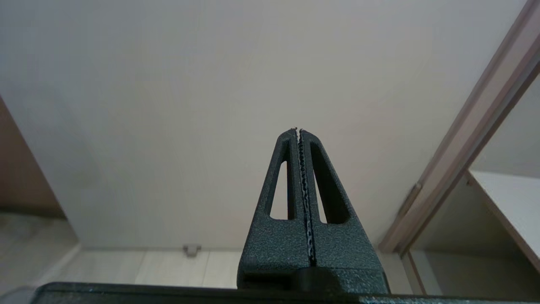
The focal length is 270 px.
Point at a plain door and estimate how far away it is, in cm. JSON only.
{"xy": [211, 84], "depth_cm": 49.1}
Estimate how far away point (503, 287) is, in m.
0.724
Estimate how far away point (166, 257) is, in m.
0.815
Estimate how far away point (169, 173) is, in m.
0.628
